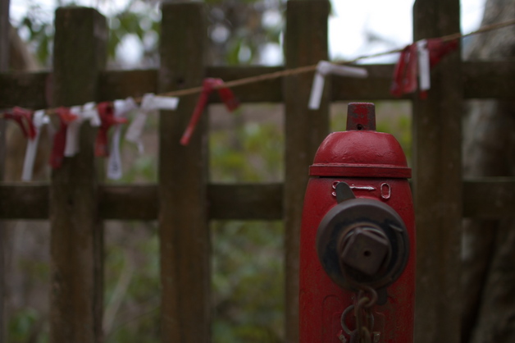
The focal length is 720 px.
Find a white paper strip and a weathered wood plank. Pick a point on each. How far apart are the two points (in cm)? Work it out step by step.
White paper strip: pixel (116, 138), depth ~ 123.9 cm
Weathered wood plank: pixel (251, 89), depth ~ 122.2 cm
Gap across the image ~ 24.8 cm
Depth gap = 123.9 - 122.2 = 1.7 cm
Total distance = sqrt(gap across the image**2 + depth gap**2) = sqrt(24.8**2 + 1.7**2) = 24.9 cm
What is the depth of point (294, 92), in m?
1.194
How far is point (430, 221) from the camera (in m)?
1.175
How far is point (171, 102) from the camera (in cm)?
117.8
